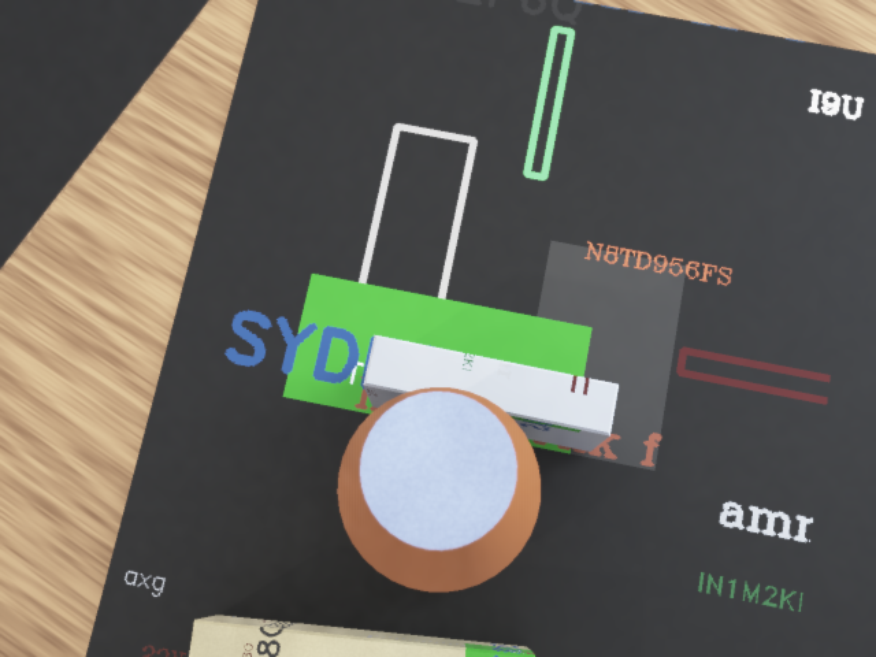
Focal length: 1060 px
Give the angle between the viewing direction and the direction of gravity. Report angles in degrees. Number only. 13
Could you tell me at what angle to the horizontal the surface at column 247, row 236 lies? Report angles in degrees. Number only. 0
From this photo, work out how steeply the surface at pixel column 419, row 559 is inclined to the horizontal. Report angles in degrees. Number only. 70
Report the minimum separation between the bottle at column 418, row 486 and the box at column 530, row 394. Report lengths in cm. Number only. 0.6
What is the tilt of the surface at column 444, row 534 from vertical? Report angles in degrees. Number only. 90
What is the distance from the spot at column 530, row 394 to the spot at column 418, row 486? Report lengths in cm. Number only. 11.7
